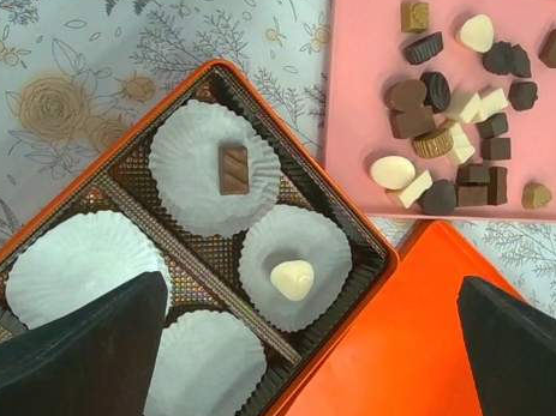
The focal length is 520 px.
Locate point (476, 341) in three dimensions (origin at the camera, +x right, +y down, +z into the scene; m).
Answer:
(0.052, 0.035, 0.130)

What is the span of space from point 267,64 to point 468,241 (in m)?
0.246

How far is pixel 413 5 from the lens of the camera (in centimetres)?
41.8

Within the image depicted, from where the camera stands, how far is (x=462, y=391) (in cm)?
48.1

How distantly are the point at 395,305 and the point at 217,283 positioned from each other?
17.9 centimetres

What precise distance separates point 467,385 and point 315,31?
0.356 m

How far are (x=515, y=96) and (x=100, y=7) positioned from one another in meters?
0.357

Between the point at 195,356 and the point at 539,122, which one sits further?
the point at 539,122

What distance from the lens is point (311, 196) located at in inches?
15.31

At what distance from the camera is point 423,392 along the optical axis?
0.465 m

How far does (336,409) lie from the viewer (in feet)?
1.430

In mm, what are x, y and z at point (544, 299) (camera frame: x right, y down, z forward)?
(276, 95, 509)

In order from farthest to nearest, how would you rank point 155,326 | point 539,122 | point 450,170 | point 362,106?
point 539,122, point 450,170, point 362,106, point 155,326

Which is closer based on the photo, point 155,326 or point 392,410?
point 155,326

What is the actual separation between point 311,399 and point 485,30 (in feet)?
1.156

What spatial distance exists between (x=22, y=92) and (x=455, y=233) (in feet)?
1.155

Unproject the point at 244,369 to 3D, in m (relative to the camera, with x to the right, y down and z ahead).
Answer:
(-0.025, 0.123, 0.392)

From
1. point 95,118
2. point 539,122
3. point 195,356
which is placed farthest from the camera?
point 539,122

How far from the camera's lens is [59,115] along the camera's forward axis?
13.89 inches

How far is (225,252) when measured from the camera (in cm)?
37.2

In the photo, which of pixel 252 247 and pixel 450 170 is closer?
pixel 252 247

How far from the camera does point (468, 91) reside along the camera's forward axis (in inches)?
17.21

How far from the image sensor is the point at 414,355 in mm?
459
